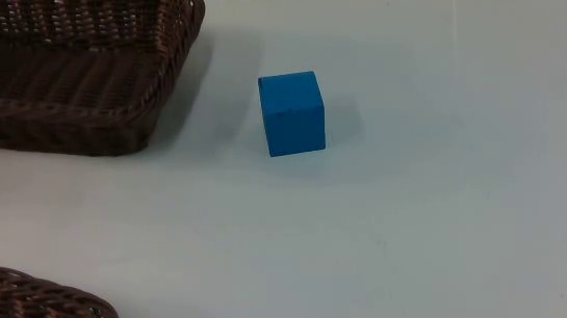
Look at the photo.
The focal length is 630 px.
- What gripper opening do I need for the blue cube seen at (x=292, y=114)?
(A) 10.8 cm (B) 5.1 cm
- (B) 5.1 cm
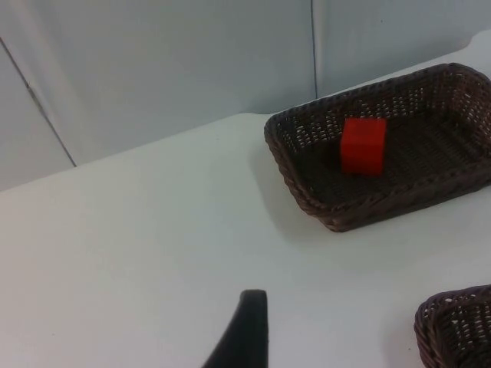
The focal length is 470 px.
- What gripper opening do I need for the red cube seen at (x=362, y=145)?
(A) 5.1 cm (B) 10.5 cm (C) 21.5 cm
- (A) 5.1 cm
